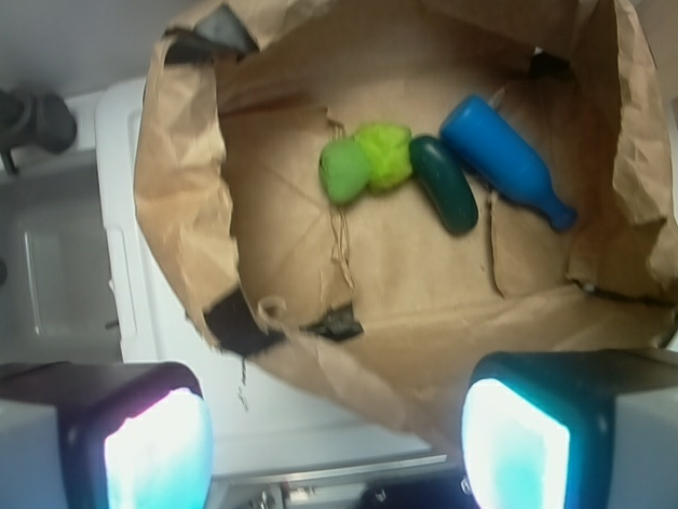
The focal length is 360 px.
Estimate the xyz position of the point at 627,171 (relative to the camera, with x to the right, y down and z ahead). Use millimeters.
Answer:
(129, -37, 153)

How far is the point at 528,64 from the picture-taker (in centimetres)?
24.3

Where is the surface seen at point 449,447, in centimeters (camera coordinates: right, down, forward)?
(4.1, 7.1, 12.8)

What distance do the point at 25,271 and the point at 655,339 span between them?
46.7 cm

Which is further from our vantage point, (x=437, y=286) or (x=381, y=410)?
(x=437, y=286)

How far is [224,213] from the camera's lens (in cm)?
15.0

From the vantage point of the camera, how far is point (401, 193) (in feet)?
0.83

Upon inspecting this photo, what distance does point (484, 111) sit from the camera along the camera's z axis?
217mm

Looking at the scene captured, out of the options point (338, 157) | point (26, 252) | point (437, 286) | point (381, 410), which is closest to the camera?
point (381, 410)

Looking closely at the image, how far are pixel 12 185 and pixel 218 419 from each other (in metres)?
0.26

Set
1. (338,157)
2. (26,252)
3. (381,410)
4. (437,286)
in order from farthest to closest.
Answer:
(26,252) > (437,286) > (338,157) > (381,410)

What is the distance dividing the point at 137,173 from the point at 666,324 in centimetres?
22.9

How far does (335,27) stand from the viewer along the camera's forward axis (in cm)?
21.9

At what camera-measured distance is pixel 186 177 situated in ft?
0.48

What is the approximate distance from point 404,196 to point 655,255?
14.6cm

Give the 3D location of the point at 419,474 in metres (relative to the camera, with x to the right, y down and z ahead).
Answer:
(0.057, 0.154, 0.242)

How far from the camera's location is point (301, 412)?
0.25 metres

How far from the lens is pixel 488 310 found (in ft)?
0.81

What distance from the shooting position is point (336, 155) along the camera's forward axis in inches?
8.48

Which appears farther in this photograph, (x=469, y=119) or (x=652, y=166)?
(x=469, y=119)

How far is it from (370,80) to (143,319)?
23.5 cm

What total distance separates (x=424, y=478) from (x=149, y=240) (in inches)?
9.14
